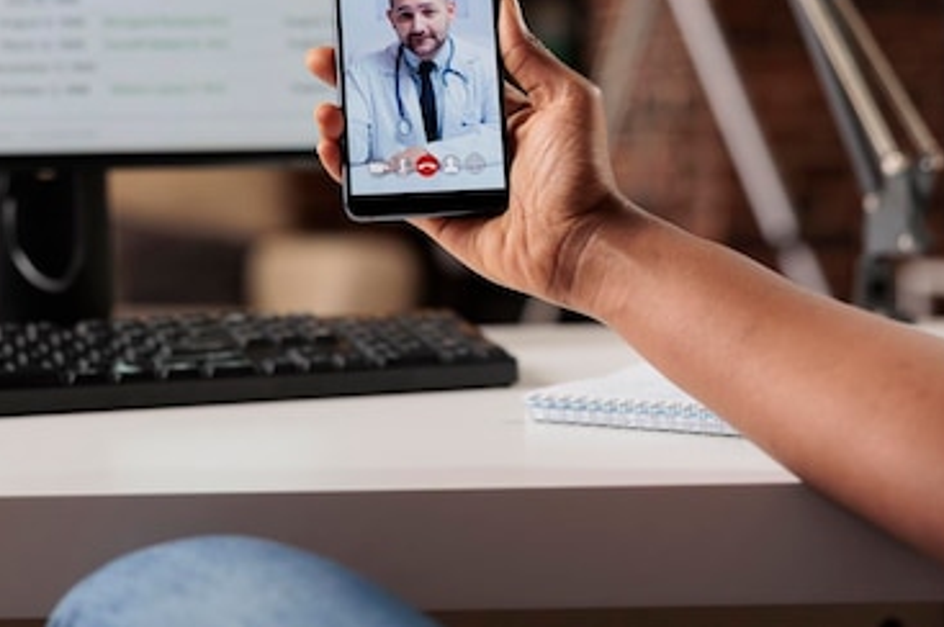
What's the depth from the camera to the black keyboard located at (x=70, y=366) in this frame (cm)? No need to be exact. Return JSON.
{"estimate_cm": 147}
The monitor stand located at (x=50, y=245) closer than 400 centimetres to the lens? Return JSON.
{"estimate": true}
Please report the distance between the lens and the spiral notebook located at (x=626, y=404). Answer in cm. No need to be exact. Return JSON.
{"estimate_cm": 140}
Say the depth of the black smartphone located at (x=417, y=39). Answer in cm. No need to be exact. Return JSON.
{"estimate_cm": 141}
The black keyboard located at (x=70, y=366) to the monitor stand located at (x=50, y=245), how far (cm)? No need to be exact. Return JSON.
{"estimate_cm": 28}
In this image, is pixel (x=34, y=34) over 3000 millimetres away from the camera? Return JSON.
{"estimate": false}
